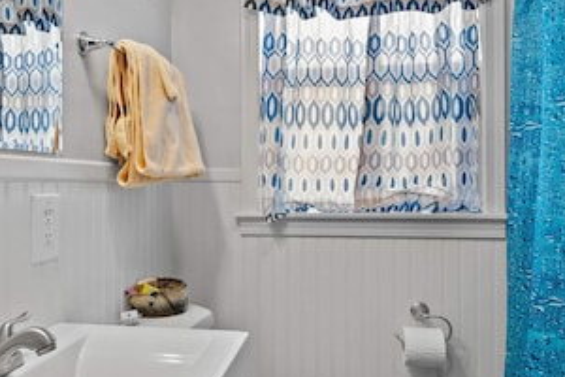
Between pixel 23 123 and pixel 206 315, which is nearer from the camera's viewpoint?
pixel 23 123

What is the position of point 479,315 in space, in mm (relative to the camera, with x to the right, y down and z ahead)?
(649, 423, 1715)

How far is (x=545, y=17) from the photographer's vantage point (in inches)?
51.8

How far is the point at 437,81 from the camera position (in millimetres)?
1735

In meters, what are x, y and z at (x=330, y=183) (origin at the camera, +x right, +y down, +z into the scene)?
(0.16, -0.01, 1.80)

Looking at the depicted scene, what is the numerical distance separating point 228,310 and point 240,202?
0.39 m

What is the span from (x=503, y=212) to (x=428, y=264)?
0.30 meters

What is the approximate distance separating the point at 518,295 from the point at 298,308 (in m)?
0.71

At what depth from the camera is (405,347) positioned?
162cm

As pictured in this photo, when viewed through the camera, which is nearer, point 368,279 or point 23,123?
point 23,123

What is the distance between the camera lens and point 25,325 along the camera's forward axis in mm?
999

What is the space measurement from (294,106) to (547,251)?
36.4 inches

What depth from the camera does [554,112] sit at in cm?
124

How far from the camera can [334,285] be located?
5.87 feet

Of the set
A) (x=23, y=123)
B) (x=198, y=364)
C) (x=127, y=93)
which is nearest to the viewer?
(x=198, y=364)

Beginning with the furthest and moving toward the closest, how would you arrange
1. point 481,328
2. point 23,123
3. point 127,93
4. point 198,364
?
point 481,328 > point 127,93 > point 23,123 > point 198,364

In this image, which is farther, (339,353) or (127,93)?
(339,353)

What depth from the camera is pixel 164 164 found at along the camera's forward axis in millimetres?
1445

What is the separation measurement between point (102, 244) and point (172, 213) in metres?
0.54

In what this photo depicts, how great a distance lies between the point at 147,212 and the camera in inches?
65.1

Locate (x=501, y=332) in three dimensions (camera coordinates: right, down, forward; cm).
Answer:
(72, 48, 171)

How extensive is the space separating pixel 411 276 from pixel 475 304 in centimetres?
22

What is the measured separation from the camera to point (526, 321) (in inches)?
56.6
